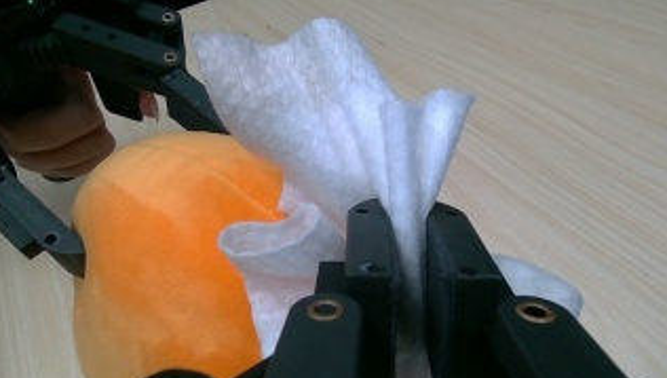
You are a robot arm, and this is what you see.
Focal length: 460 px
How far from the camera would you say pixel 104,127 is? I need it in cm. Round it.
Approx. 23 cm

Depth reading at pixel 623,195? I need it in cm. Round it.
Approx. 24 cm

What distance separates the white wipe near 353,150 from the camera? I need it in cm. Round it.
Approx. 12 cm

